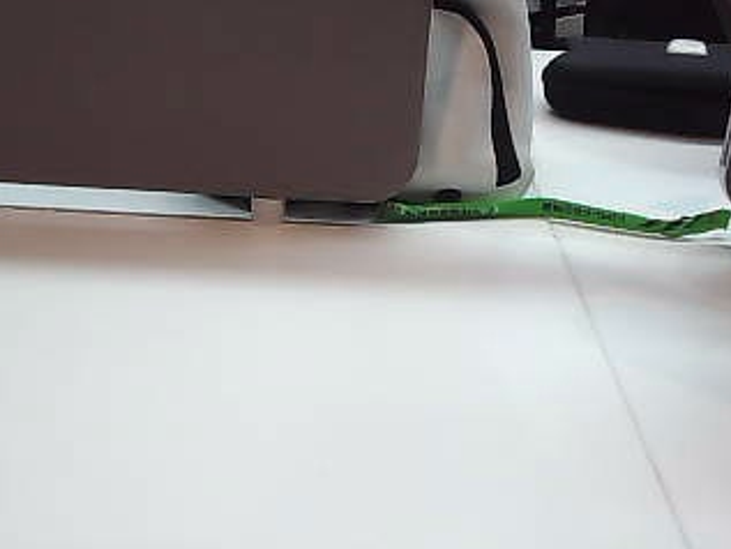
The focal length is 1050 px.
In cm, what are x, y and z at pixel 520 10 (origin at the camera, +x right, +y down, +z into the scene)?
(10.9, -18.7, 76.4)

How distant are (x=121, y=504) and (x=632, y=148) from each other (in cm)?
67.7

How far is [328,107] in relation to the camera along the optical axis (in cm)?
69.1

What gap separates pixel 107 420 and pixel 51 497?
0.202 feet

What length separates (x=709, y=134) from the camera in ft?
3.302

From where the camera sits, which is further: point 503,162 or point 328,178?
point 503,162

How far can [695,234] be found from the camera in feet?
2.482

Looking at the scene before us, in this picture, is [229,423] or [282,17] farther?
[282,17]

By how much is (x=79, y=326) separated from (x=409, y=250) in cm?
23.2

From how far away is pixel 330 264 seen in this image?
2.184 feet

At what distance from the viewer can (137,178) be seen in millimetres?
711

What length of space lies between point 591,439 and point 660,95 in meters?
0.603

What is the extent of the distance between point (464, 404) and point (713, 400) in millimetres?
125

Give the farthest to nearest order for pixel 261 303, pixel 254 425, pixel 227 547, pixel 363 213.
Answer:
1. pixel 363 213
2. pixel 261 303
3. pixel 254 425
4. pixel 227 547

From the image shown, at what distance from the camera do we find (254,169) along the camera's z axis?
0.708 m

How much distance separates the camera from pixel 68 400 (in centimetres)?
48.7

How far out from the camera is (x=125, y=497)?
418 mm

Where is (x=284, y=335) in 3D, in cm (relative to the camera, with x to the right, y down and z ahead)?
(-4.4, 3.3, 56.5)

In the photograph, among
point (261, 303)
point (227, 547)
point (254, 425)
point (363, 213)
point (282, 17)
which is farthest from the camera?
point (363, 213)

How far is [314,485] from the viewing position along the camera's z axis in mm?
435

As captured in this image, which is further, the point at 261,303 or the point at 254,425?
the point at 261,303

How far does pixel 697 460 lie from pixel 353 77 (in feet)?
1.091

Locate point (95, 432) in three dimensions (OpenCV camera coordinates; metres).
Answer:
(-0.121, 0.071, 0.462)
